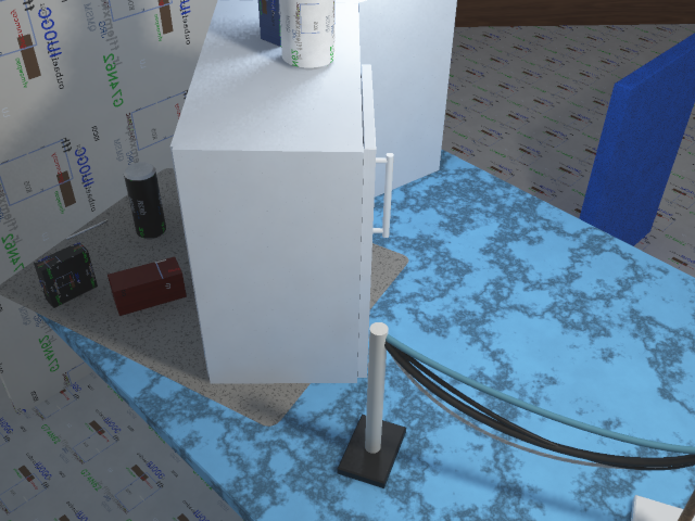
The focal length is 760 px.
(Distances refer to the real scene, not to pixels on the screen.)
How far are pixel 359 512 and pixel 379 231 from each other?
425mm

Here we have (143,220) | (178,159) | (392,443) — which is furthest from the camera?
(143,220)

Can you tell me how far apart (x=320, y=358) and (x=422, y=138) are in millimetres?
565

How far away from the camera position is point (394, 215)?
143.8 cm

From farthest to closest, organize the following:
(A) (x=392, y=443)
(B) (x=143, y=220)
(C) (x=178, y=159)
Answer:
(B) (x=143, y=220)
(A) (x=392, y=443)
(C) (x=178, y=159)

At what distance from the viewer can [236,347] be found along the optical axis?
1073 mm

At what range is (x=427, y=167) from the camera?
152.4cm

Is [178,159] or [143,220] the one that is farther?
[143,220]

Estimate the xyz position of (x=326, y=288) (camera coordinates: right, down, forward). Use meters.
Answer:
(-0.028, 0.036, 0.999)

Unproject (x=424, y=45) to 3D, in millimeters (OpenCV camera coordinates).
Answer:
(135, -379, 1332)

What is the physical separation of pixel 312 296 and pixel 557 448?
1.193ft

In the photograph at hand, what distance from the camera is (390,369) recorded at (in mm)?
1145

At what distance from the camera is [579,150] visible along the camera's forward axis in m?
2.775

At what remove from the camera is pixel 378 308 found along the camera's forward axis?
124.5cm

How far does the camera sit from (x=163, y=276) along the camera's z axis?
1219 millimetres

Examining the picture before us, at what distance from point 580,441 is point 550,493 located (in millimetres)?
101

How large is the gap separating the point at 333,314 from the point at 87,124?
845 millimetres

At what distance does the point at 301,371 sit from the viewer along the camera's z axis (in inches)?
43.56

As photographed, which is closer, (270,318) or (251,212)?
(251,212)

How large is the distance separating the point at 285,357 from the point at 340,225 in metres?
0.252

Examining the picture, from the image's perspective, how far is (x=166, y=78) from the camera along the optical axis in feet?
5.516

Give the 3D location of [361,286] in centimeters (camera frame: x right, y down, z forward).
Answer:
(1.8, 3.4, 100.8)
